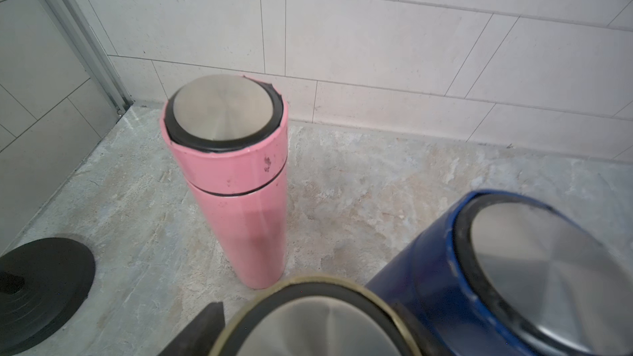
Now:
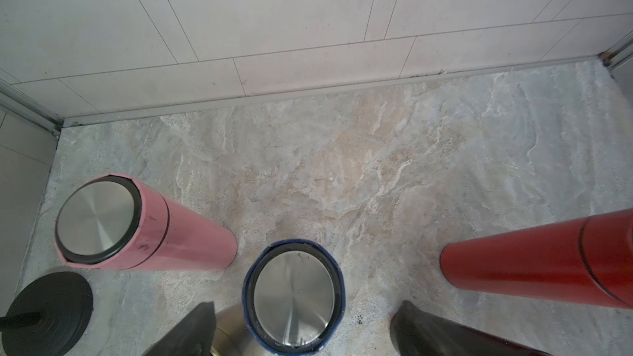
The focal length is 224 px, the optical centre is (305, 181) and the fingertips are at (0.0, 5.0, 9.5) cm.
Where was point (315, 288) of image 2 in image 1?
[583, 261]
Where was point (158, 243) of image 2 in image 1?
[274, 175]
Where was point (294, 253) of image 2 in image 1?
[522, 207]
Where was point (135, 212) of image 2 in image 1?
[274, 115]
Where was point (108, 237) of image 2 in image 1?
[235, 128]
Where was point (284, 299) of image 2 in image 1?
[529, 265]
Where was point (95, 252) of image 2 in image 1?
[215, 137]
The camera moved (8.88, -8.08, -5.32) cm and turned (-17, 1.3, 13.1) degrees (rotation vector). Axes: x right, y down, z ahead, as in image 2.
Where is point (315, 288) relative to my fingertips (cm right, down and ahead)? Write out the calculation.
In image 1: (583, 261)
Lens distortion: small
Corrected for the turn = (583, 261) rotated by (17, -1.3, -13.1) degrees = (569, 130)
Parallax in x = 569 − 315 = 254 px
Pixels from centre = 569 − 305 = 264 px
Depth = (focal length × move right − pixels from centre × move ahead) ÷ parallax = (224 × 8.88 − 264 × (-5.32)) ÷ 254 = (1989.12 − (-1404.48)) ÷ 254 = 3393.6 ÷ 254 = 13.4 cm
Right of the camera ≈ 0.6 cm
Down from the camera ≈ 5.9 cm
Offset = (right, down, depth) − fingertips = (0.6, 5.9, 13.4) − (0.0, 5.0, 9.5) = (0.6, 0.9, 3.9) cm
Would closing now pinch that exact spot? no
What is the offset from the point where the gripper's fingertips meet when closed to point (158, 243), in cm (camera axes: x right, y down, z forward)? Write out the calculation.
In image 1: (274, 175)
Lens distortion: small
Corrected for the turn = (274, 175) rotated by (17, -1.3, -13.1) degrees = (259, 115)
Parallax in y = 115 − 243 = -128 px
Pixels from centre = 115 − 181 = -66 px
Depth = (focal length × move down − pixels from centre × move ahead) ÷ parallax = (224 × (-8.08) − (-66) × (-5.32)) ÷ (-128) = (-1809.92 − 351.12) ÷ (-128) = -2161.04 ÷ (-128) = 16.9 cm
Right of the camera ≈ -11.0 cm
Down from the camera ≈ 4.4 cm
Offset = (right, down, depth) − fingertips = (-11.0, 4.4, 16.9) − (0.0, 5.0, 9.5) = (-11.0, -0.6, 7.4) cm
Would closing now pinch that exact spot? no
